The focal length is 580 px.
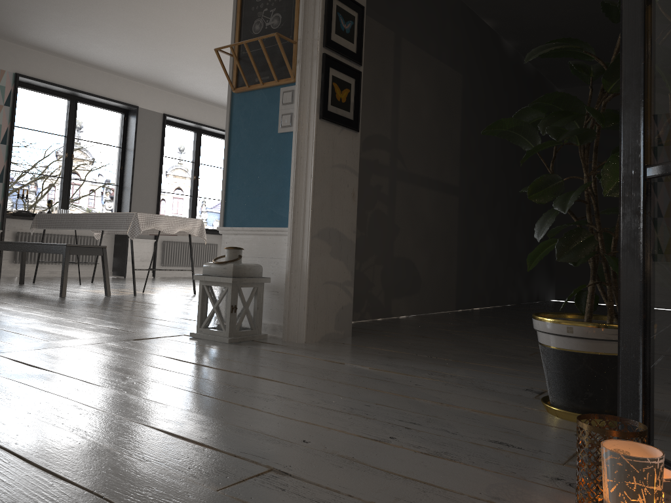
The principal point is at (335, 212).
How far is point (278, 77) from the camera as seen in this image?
129 inches

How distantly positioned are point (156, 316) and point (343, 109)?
6.14 feet

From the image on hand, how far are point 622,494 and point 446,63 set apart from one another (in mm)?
4929

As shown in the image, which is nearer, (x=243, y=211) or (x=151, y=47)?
(x=243, y=211)

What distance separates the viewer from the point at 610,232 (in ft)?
5.78

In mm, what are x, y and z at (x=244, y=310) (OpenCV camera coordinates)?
(-466, 508, 2978)

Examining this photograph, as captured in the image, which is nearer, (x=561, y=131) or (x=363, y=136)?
(x=561, y=131)

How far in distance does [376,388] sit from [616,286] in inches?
33.5

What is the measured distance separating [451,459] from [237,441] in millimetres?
497

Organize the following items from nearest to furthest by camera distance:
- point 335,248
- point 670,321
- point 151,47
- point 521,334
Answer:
point 670,321 < point 335,248 < point 521,334 < point 151,47

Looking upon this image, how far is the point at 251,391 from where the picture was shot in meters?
1.88

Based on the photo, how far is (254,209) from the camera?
3308 millimetres

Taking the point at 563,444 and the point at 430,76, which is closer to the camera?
the point at 563,444

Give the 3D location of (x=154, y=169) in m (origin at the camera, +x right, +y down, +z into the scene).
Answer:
(-2.86, -0.67, 9.16)

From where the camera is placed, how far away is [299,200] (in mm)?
3070

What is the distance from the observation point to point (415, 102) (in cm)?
486

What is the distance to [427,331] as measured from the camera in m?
3.73

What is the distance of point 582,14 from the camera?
583 centimetres

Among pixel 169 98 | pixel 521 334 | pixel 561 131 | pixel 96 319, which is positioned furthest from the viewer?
pixel 169 98

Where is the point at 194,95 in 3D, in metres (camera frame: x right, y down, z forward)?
(-2.33, -1.91, 9.56)

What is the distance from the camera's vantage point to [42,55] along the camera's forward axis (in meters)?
7.75

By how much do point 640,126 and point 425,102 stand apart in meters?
3.83

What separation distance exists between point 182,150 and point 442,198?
45.2 meters
